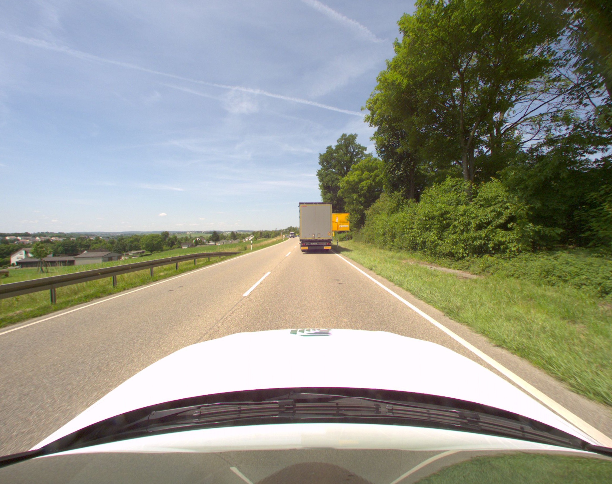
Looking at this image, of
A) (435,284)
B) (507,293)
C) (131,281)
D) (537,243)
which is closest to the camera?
(507,293)

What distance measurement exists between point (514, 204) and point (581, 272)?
2424 mm

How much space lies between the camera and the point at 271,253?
71.2 feet

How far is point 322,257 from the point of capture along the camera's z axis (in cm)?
1706

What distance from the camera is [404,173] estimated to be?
20122 mm

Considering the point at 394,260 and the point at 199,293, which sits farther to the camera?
the point at 394,260

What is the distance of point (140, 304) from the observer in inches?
250

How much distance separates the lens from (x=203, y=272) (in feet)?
38.4

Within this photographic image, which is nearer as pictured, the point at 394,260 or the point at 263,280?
the point at 263,280

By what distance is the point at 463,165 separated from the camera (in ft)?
48.1

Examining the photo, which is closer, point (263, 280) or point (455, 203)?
point (263, 280)

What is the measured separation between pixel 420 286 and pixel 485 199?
20.4 feet

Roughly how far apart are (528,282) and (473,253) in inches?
144

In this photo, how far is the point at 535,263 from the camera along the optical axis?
718 centimetres

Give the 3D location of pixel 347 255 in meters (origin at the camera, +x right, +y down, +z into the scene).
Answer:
(2.85, 0.89, 17.68)

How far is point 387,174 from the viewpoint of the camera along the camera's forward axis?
859 inches

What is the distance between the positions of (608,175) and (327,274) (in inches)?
481

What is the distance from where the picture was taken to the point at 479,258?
9.67 metres

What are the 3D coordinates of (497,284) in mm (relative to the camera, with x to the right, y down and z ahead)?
(4997, 1101, 6685)

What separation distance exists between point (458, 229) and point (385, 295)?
6.03 m

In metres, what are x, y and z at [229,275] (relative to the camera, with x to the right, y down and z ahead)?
(-3.09, 1.31, 10.32)

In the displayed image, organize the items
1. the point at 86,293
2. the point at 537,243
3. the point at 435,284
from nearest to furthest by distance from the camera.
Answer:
the point at 435,284 → the point at 86,293 → the point at 537,243

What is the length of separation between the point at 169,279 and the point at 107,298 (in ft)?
9.20
